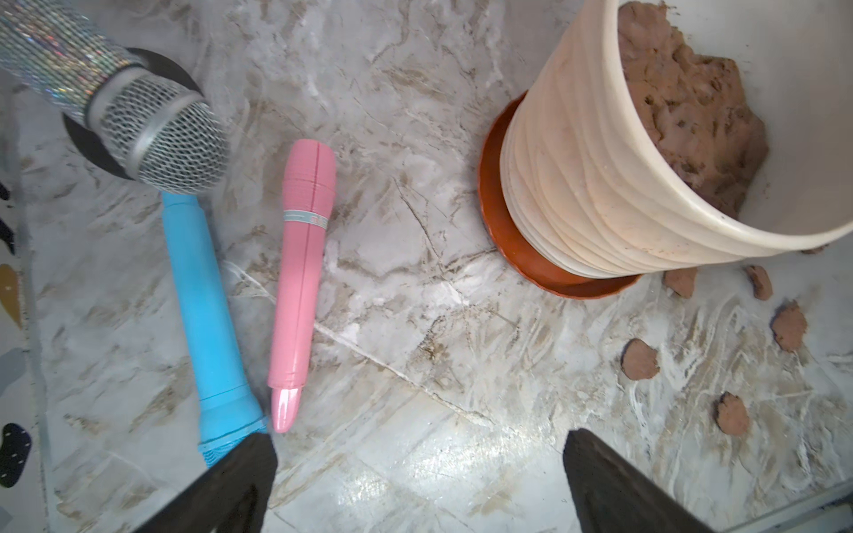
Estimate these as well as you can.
**how far ahead of the gripper tips is the glittery silver microphone seen at (158,128) along its axis
[a] 8.5 centimetres
[b] 4.2 centimetres**
a

**Work out how far left or right the glittery silver microphone seen at (158,128) is from the claw.
[a] left: 11.8 centimetres
[b] right: 11.8 centimetres**
a

**how far do the fingers have to go forward to get to the pink toy microphone seen at (309,171)
[a] 20.2 centimetres
[b] 9.2 centimetres
[c] 96.1 centimetres
[d] 44.0 centimetres**
a

**Along the line the hand is pointing, how far ahead of the fingertips does the cream ribbed ceramic pot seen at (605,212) lie?
[a] 12.3 centimetres
[b] 51.6 centimetres
[c] 25.2 centimetres
[d] 105.6 centimetres**
a

**camera to the terracotta saucer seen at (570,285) distance pls
[a] 31.7 centimetres
[b] 15.2 centimetres**
a

**to point at the cream ribbed ceramic pot how must the gripper move in left right and up down
[a] left: 11.7 centimetres, down: 3.7 centimetres
[b] right: 11.7 centimetres, down: 3.7 centimetres
[c] right: 11.7 centimetres, up: 3.7 centimetres
[d] left: 11.7 centimetres, up: 3.7 centimetres**
c

**does the gripper's pointing line pass within 4 centimetres of the pink toy microphone seen at (309,171)
[a] Yes
[b] No**
b

**Relative to where the hand is now, is the terracotta saucer left or right?
[a] right
[b] left**
a

